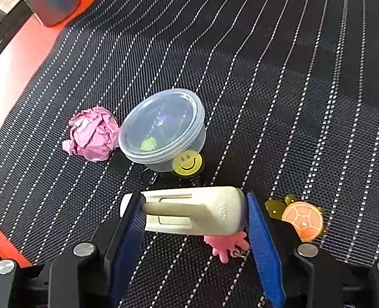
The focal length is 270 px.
The distance from the camera to the orange turtle charm located at (302, 214) comes out to 149mm.
Of the pair the cream plastic holder located at (194, 212) and the smiley charm located at (187, 163), the one farther out is the smiley charm.
The distance separating the surface at (40, 135) and the smiley charm located at (187, 163) is roughly 154mm.
Depth comparison of the crumpled pink paper ball located at (94, 134) and the surface at (44, 92): the farther is the surface at (44, 92).
Along the camera's viewing axis, the surface at (356, 12) is 209mm out.
The depth of the surface at (114, 272) is 76mm.
Seen from the camera, the surface at (154, 266) lies at a depth of 167mm.
